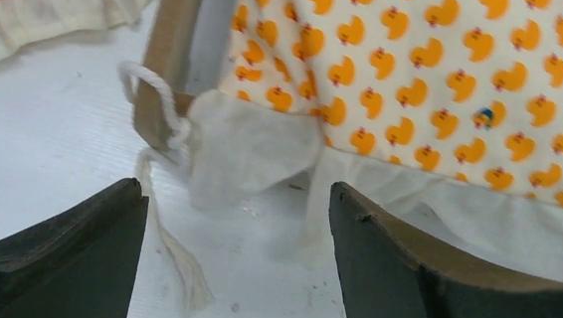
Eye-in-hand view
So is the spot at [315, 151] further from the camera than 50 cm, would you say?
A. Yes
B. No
B
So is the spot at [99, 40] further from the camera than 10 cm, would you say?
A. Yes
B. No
A
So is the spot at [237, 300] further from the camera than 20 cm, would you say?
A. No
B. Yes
B
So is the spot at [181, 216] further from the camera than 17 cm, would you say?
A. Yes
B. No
A
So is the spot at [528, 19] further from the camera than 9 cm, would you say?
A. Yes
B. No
A
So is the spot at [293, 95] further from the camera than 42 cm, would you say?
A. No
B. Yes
A
